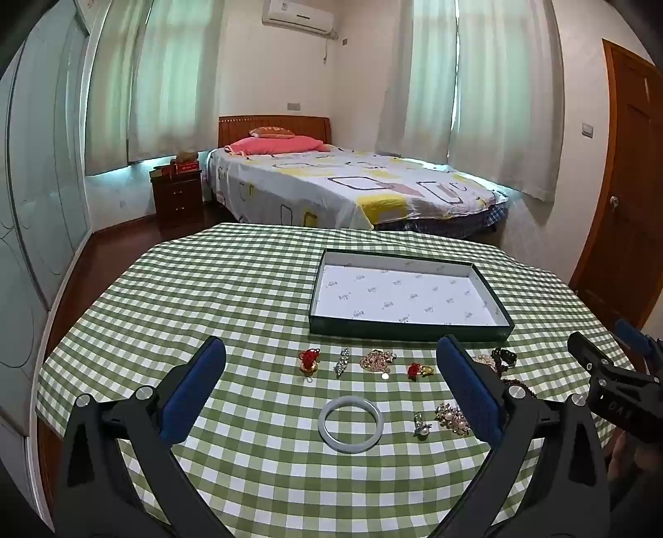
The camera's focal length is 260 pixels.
Query: From where this photo was taken, how far away is pixel 441,90? Tell me briefly.
Result: Maybe 1.538 m.
Query: Give the depth of pixel 385,361 relative to the camera. Tell me briefly.
Result: Approximately 0.319 m.
Query: Which lies at the greater depth: pixel 325,414 or pixel 357,50? Answer in a sentence.
Result: My answer is pixel 357,50.
Query: From the camera, how far is pixel 189,231? Answer in a sentence.
Result: Pixel 189,231 sits about 1.895 m away.
Query: Which is nearer to us in this shot, pixel 468,387 or pixel 300,325? Answer in a sentence.
Result: Pixel 468,387 is in front.
Query: distance pixel 325,414 and pixel 385,361
Tell me briefly.
Result: Roughly 0.113 m.
